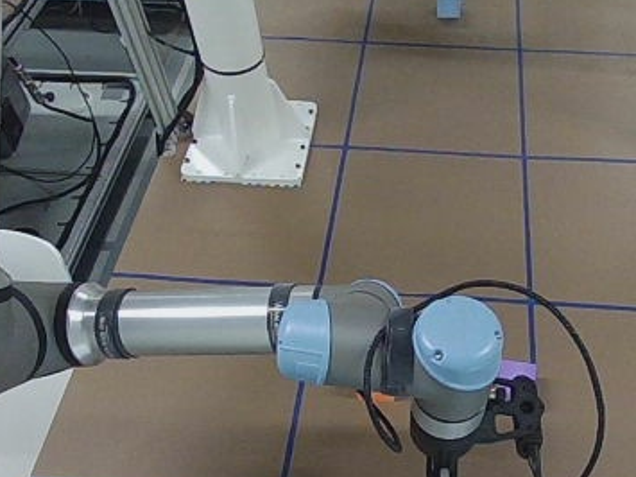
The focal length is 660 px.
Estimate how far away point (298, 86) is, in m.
1.60
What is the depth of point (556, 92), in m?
1.60
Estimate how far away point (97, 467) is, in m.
1.05
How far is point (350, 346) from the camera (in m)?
0.56
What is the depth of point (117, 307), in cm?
71.2
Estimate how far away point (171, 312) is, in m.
0.71
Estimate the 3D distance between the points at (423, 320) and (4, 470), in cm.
131.0
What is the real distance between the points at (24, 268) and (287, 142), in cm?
63.7
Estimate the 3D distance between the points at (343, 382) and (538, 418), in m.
0.22
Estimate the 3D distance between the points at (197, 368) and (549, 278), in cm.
66.6
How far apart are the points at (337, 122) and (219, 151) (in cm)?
27.7
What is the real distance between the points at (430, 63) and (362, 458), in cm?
105.8
